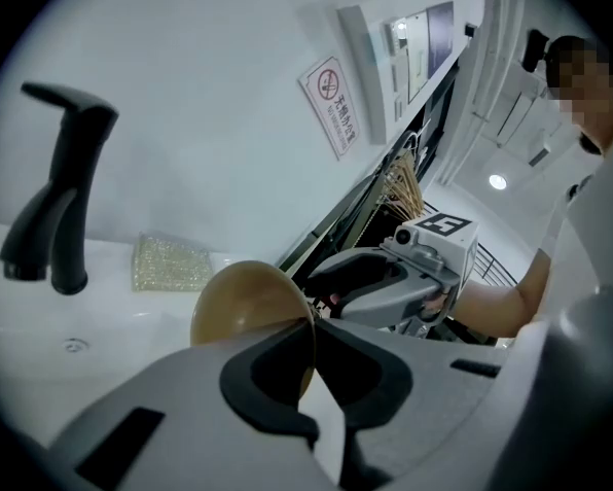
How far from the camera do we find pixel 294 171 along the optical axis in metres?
0.34

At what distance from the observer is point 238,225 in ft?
1.06

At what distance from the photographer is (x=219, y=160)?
0.21 meters

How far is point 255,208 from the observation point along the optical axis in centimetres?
33.0

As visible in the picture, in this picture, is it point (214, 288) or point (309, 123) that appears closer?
point (214, 288)

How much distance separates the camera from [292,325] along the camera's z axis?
0.308 ft

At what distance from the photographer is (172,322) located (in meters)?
0.15

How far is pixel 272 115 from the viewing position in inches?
8.68

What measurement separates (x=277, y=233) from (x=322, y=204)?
0.18 meters

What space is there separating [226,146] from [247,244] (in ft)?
0.75

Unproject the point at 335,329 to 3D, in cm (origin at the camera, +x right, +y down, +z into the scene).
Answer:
(1.7, 4.9, 8.2)

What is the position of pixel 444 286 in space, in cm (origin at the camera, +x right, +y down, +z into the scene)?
(12.1, 3.6, 10.6)

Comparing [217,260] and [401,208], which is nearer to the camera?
[217,260]

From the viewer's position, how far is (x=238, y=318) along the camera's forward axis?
12.3 centimetres

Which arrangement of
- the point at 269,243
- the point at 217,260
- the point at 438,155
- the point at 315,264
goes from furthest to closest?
the point at 438,155
the point at 315,264
the point at 269,243
the point at 217,260

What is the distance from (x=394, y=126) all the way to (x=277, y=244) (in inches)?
22.18

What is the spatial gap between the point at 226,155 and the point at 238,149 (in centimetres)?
2.2

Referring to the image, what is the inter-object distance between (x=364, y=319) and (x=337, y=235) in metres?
0.46

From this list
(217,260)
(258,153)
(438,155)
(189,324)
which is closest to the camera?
(189,324)

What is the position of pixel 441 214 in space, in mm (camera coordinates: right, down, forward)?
(180, -41, 165)

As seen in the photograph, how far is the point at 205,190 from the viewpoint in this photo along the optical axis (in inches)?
8.94

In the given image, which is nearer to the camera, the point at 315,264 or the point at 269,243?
the point at 269,243

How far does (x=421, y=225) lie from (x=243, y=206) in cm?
30.9
